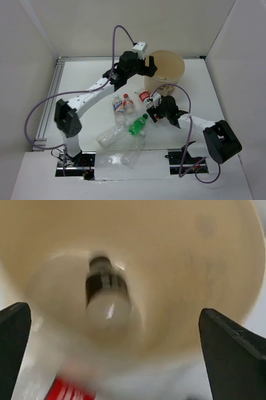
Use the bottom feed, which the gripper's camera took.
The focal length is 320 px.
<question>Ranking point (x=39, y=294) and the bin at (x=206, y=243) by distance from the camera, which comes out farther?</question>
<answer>Point (x=39, y=294)</answer>
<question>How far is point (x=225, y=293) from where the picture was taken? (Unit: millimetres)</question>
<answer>299 millimetres</answer>
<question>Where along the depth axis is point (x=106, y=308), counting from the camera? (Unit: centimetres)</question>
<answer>43.9 centimetres</answer>
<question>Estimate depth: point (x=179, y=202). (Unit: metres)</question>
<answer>0.342 metres</answer>
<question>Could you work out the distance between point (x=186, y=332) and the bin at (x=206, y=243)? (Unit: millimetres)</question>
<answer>99 millimetres</answer>
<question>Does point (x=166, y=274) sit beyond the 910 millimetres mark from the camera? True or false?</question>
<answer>False</answer>
